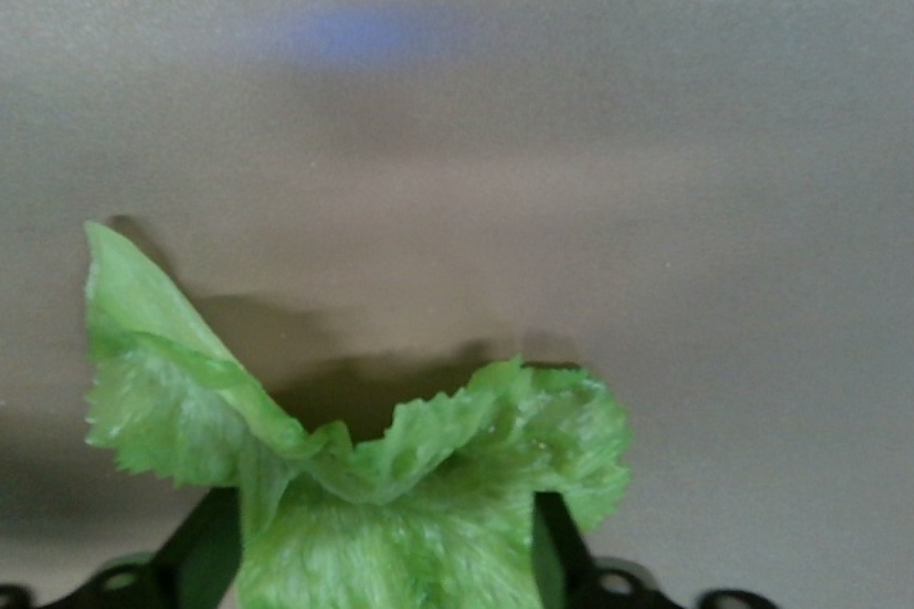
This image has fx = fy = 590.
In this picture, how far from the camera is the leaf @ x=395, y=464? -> The leaf @ x=395, y=464 sits 5 inches from the camera.
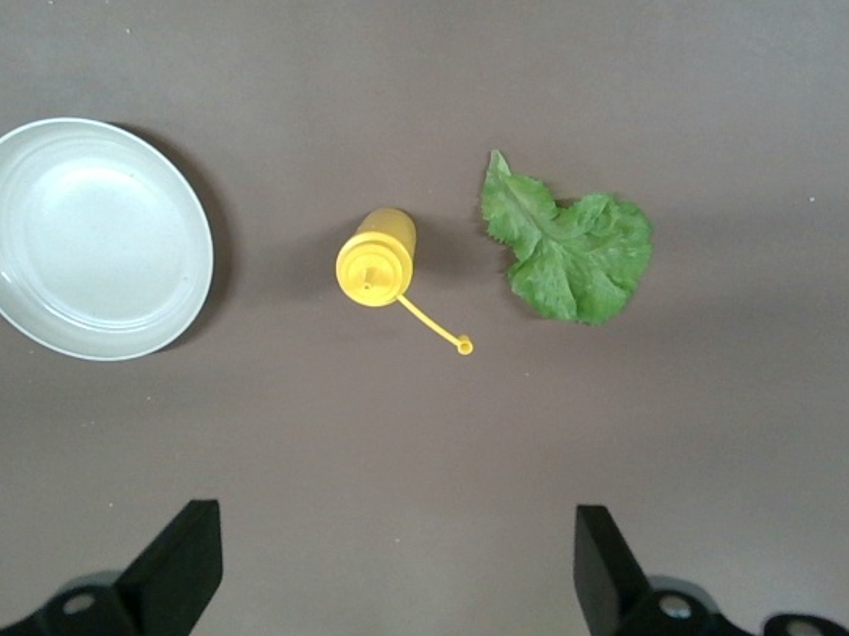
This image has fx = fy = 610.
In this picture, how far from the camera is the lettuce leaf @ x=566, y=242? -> The lettuce leaf @ x=566, y=242 sits 20 inches from the camera.
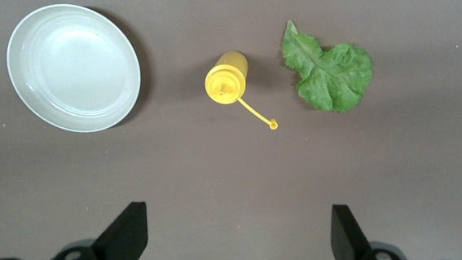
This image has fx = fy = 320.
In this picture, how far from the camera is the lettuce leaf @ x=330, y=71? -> The lettuce leaf @ x=330, y=71 sits 20 inches from the camera.
